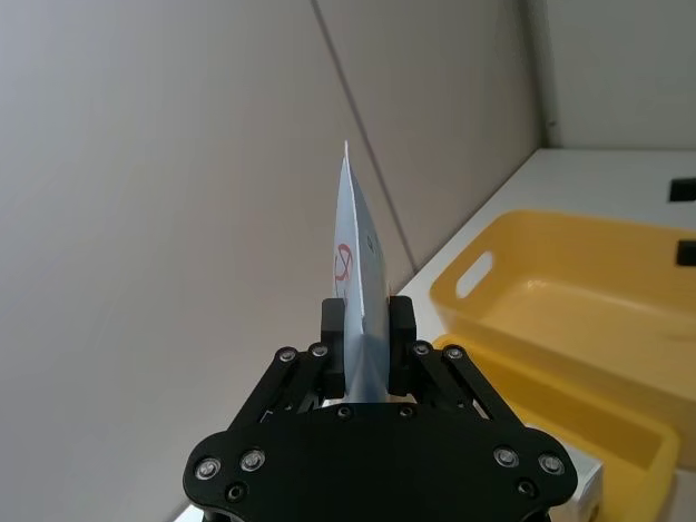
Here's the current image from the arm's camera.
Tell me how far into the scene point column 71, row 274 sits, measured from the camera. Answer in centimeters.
38.9
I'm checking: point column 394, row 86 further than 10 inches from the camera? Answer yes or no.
Yes
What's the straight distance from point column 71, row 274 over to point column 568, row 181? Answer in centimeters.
77.8
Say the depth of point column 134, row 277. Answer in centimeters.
42.8
